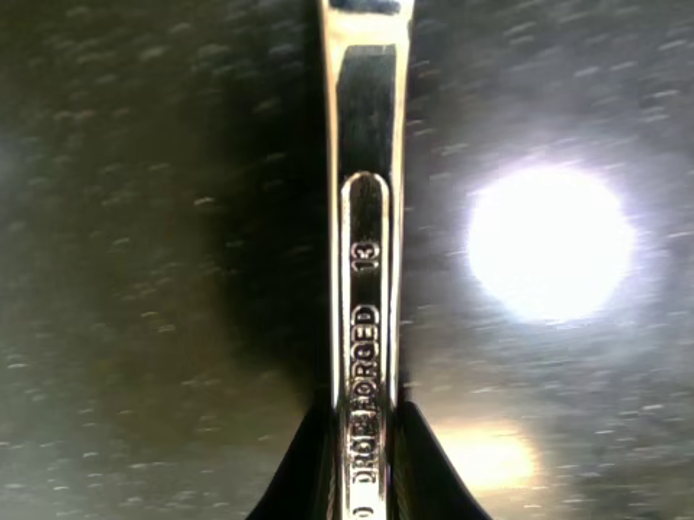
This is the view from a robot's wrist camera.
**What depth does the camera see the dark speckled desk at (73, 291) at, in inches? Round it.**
Close to 3in.

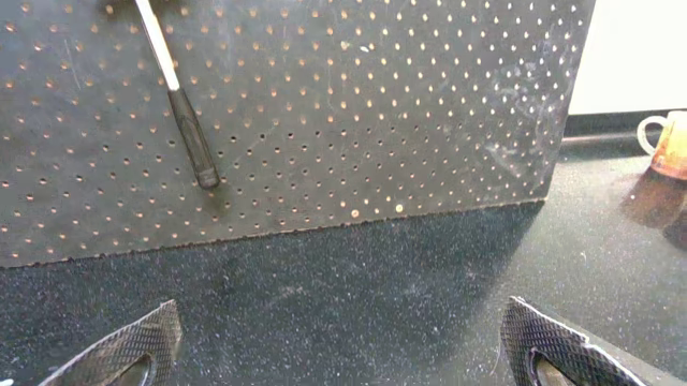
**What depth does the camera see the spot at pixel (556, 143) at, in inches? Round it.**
Close to 17in.

